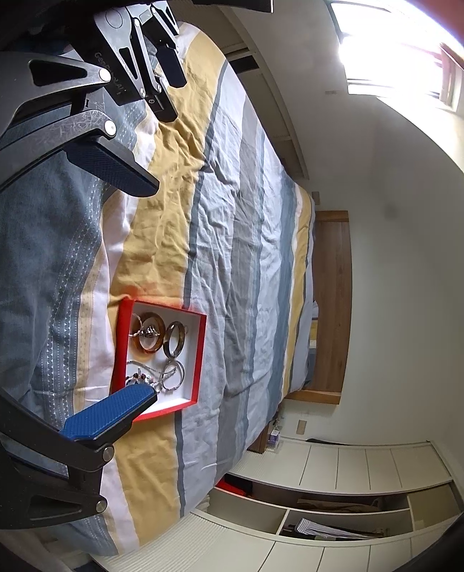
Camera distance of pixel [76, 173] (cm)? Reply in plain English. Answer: About 20.6 centimeters from the camera.
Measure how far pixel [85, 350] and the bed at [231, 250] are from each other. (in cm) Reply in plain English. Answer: Estimated: 48.5 centimeters.
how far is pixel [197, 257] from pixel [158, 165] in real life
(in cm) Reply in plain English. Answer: I get 22.2 centimeters.
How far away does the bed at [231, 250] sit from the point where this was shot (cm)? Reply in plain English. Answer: The depth is 63.7 centimeters.
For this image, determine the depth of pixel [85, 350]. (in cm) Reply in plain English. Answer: About 24.9 centimeters.
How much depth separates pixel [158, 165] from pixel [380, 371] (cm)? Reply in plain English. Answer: 119.0 centimeters, approximately.
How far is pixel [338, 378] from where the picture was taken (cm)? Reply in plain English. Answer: It's about 168.9 centimeters away.
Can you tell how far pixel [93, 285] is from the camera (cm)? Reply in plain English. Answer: Pixel [93, 285] sits about 26.7 centimeters away.
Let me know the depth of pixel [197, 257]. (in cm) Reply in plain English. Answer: Roughly 49.6 centimeters from the viewpoint.
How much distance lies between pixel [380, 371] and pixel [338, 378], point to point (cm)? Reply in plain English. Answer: They're about 43.2 centimeters apart.
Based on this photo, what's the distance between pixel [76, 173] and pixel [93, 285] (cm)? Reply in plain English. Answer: Straight line: 15.3 centimeters.
